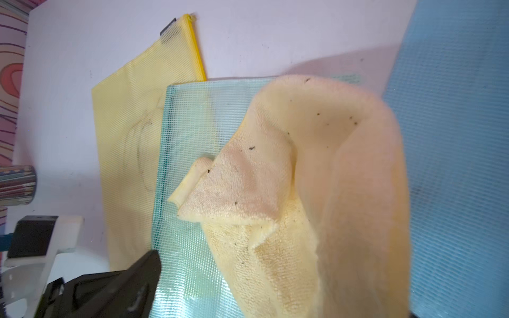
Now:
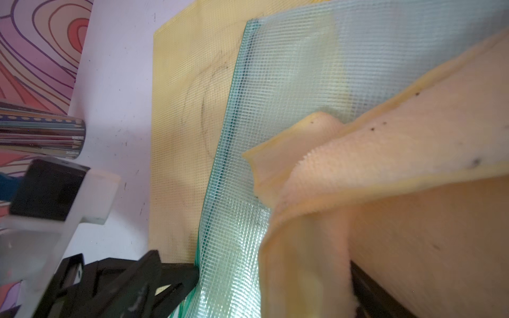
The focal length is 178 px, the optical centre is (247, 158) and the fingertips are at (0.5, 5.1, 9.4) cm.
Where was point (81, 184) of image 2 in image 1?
[53, 229]
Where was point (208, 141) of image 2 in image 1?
[145, 178]
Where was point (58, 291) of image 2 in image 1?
[48, 302]
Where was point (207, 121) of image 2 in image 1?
[142, 164]
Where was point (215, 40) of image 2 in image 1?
[141, 101]
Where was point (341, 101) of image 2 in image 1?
[217, 149]
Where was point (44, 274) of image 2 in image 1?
[36, 293]
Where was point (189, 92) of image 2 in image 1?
[126, 141]
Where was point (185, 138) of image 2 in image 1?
[128, 177]
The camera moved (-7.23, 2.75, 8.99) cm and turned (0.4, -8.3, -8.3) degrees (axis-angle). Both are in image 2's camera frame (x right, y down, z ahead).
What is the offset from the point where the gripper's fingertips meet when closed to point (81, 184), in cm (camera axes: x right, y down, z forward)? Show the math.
In image 1: (53, 229)
Lens distortion: small, but non-square pixels can throw off triangulation
Depth by eye ≈ 11.8 cm
Right of the camera = (x − centre x) × depth ÷ focal length = (81 − 247) × 11.8 ÷ 178 = -11.0 cm
Down from the camera = (y − centre y) × depth ÷ focal length = (184 − 158) × 11.8 ÷ 178 = 1.7 cm
Offset = (right, down, depth) − fingertips = (-11.0, 1.7, 11.8) − (0.5, 5.1, 9.4) = (-11.5, -3.4, 2.4) cm
Would closing now pinch that exact spot? no
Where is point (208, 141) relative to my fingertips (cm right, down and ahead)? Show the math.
In image 1: (145, 178)
Lens distortion: small
Without the rotation = (145, 178) rotated by (-0.4, 8.3, 8.3) degrees = (175, 166)
Disparity in x = 175 − 208 = -33 px
Pixels from centre = 175 − 247 = -72 px
Depth = (focal length × move right − pixels from centre × move ahead) ÷ disparity = (178 × (-7.23) − (-72) × 8.99) ÷ (-33) = (-1286.94 − (-647.28)) ÷ (-33) = -639.66 ÷ (-33) = 19.4 cm
Right of the camera = (x − centre x) × depth ÷ focal length = (208 − 247) × 19.4 ÷ 178 = -4.3 cm
Down from the camera = (y − centre y) × depth ÷ focal length = (141 − 158) × 19.4 ÷ 178 = -1.9 cm
Offset = (right, down, depth) − fingertips = (-4.3, -1.9, 19.4) − (0.5, 5.1, 9.4) = (-4.8, -7.0, 10.0) cm
Would closing now pinch that exact spot? no
